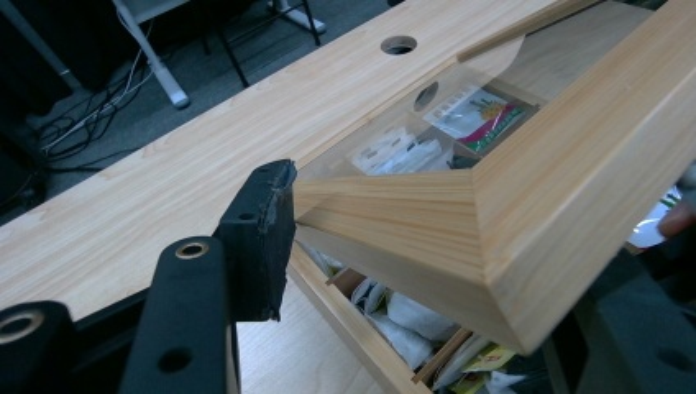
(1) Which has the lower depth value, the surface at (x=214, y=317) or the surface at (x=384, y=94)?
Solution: surface at (x=214, y=317)
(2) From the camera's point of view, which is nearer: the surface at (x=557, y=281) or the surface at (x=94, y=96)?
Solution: surface at (x=557, y=281)
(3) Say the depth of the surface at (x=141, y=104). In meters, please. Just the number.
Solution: 1.622
